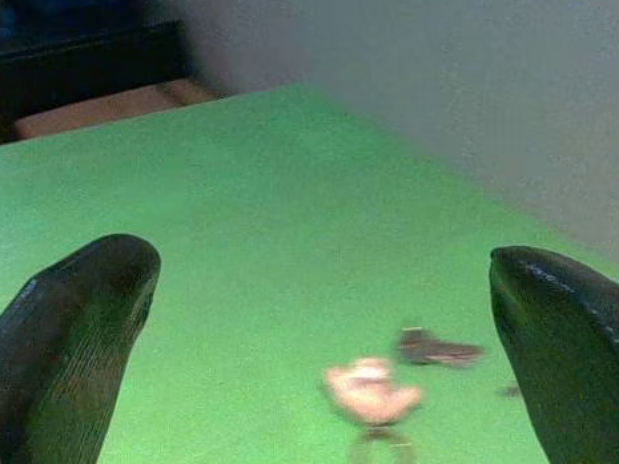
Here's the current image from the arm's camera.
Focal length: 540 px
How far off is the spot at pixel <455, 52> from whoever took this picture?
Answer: 47.5 centimetres
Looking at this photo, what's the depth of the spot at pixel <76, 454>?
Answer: 7.2 centimetres
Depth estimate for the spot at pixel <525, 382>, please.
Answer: 9.2 centimetres
